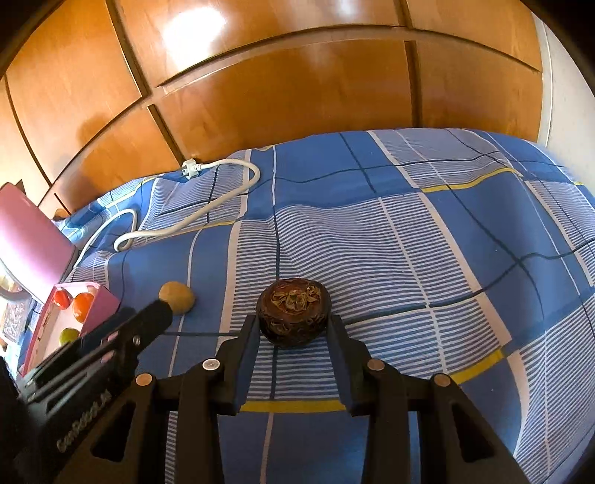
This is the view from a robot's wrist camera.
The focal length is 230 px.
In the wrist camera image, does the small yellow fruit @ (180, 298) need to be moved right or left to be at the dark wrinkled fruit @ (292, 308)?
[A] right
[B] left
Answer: [A]
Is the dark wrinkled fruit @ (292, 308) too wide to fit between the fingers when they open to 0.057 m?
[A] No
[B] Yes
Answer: [A]
